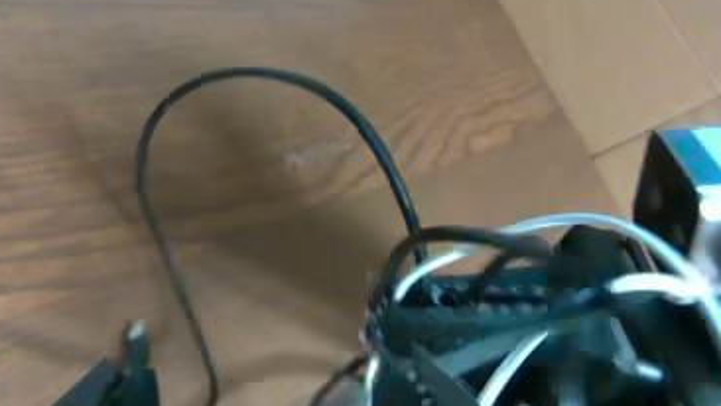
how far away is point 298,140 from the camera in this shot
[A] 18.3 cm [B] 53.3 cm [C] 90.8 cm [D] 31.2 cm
[B]
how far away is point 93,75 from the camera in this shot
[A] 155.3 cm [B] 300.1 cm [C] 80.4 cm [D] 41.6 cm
[D]
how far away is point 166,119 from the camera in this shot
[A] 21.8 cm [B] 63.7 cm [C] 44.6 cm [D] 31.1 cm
[C]
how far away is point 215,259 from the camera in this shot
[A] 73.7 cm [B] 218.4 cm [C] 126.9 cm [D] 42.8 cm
[D]
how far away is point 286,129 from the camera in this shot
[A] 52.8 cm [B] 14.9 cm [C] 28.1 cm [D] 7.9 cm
[A]
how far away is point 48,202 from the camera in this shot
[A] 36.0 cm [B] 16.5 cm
[A]
